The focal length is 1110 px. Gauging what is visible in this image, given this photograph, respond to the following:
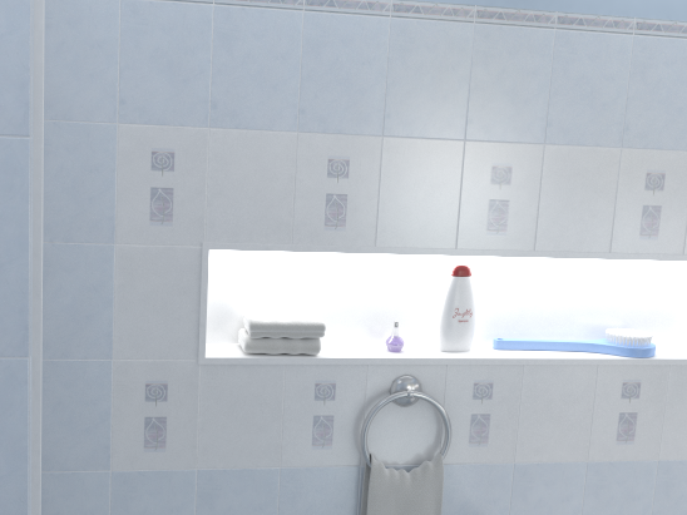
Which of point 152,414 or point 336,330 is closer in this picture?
point 152,414

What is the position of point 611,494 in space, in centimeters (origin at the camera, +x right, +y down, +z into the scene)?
(87, 77, 363)

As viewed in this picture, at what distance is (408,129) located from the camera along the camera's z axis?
129 inches

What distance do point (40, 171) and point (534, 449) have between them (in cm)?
216

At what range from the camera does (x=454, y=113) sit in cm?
331

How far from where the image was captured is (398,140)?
10.7 feet

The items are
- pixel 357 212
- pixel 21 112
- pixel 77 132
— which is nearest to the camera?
pixel 21 112

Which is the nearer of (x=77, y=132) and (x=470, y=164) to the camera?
(x=77, y=132)

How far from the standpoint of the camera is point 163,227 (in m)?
3.13

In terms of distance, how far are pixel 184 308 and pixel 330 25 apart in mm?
899

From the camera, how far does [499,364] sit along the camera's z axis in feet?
11.3

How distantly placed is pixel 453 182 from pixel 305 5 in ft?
2.20

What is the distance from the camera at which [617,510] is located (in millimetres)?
3640

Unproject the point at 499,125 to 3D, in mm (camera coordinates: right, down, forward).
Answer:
(459, -387, 3349)

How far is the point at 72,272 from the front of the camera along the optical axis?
308 centimetres

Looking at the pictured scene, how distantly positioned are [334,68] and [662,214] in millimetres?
1146

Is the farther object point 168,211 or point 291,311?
point 291,311

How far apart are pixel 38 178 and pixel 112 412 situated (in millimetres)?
1454

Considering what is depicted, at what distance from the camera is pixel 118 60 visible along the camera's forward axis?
3039mm

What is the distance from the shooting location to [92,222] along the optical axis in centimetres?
308

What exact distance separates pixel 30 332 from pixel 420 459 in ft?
6.47

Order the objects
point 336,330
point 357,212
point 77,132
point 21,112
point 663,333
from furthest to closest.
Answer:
point 663,333, point 336,330, point 357,212, point 77,132, point 21,112

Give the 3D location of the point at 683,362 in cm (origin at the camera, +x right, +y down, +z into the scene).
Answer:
(109, 34, 362)
